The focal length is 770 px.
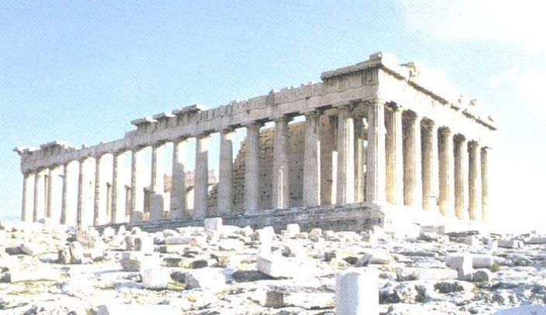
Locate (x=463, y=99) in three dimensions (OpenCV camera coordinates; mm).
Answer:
(9246, -2819, 37188)

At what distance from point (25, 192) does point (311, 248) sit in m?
39.5

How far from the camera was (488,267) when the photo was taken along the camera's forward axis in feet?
37.4

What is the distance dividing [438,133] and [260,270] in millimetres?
27415

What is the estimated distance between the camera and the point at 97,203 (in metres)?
44.5

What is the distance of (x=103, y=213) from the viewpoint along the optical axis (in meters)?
47.8

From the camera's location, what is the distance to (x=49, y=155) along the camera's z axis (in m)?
49.8

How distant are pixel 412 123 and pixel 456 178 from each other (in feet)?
21.2

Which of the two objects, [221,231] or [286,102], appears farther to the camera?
[286,102]

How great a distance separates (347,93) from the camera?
101ft

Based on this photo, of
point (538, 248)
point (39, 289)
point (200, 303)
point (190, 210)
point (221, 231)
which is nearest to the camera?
point (200, 303)

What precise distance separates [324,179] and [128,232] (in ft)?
40.3

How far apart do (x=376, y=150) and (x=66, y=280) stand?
2051 cm

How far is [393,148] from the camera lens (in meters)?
31.5

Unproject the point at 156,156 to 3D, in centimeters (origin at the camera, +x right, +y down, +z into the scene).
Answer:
(-622, -4, 4078)

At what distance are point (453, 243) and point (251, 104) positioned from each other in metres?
17.3

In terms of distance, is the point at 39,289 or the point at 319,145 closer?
the point at 39,289

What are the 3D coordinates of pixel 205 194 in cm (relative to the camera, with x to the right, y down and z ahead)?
(-331, 183, 3769)

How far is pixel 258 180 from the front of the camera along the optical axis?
34875 mm

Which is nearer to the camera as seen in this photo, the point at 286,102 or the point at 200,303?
the point at 200,303

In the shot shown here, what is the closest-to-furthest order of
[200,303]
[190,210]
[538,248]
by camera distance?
1. [200,303]
2. [538,248]
3. [190,210]

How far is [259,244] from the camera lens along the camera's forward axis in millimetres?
17219

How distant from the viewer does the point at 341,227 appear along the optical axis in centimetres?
2869
